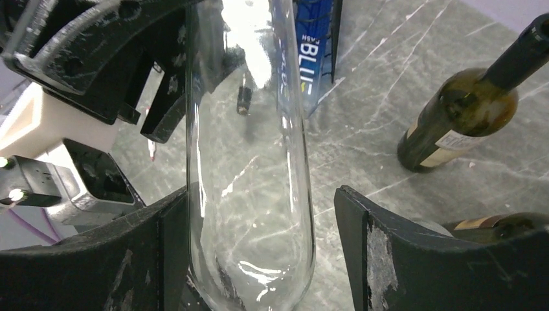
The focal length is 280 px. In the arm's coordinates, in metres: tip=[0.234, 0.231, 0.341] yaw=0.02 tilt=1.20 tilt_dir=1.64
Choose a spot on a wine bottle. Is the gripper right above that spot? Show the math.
Wine bottle: pixel (469, 109)
Going straight down, the gripper lands at: (268, 189)
Offset right in the picture ≈ 0.179 m
Offset up in the picture ≈ 0.101 m
Picture right, in the arm's axes = (cos(yaw), sin(yaw)) = (cos(0.02), sin(0.02)) = (1.000, 0.020)
Picture up, in the arm's axes = (-sin(yaw), cos(yaw)) = (-0.020, 1.000)
Move = offset right · picture right + offset up · picture up = 0.179 · (1.000, 0.020) + 0.101 · (-0.020, 1.000) = (0.177, 0.105) m
New position = tip + move = (0.234, 0.231) + (0.177, 0.105) = (0.411, 0.336) m
Length of the move = √(0.177² + 0.105²) = 0.206 m
Lined up (within 0.02 m)? 0.206 ≥ 0.02, so no
